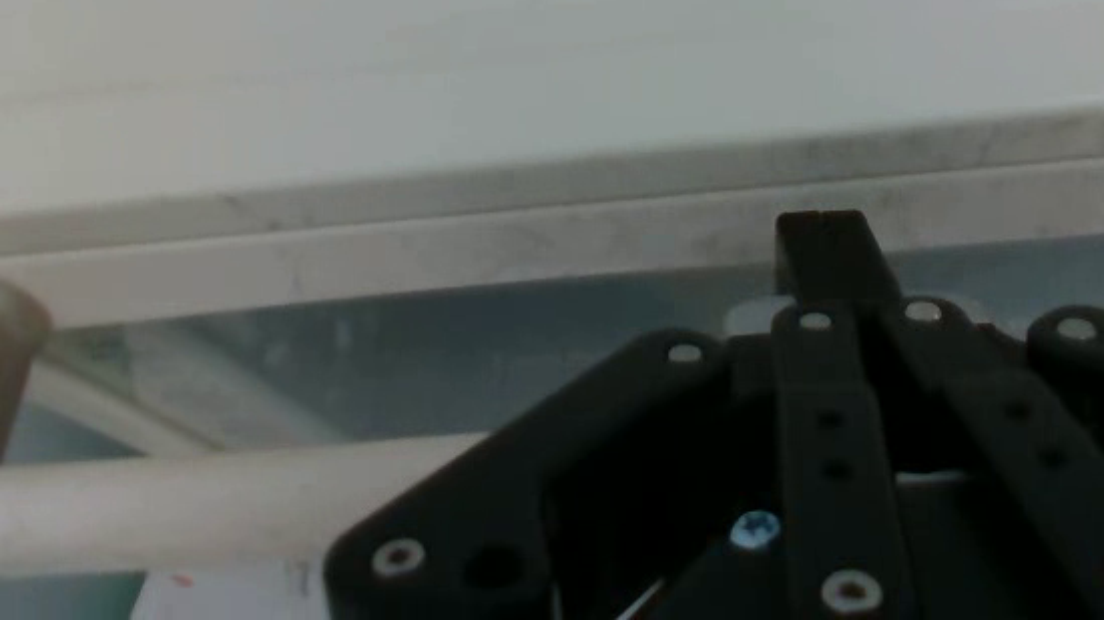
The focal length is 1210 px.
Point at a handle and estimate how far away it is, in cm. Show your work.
Pixel: (201, 510)
Opposite edges: (238, 454), (245, 558)
Span in the image = √((245 - 238)² + (558 - 454)²) = 104 px
Actual span ≈ 1.6 cm
Distance = focal length × actual span / span in the image = 1210 × 1.6 / 104 = 18.6 cm
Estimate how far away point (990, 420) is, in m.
0.118
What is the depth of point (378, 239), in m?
0.217
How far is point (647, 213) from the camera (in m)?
0.211
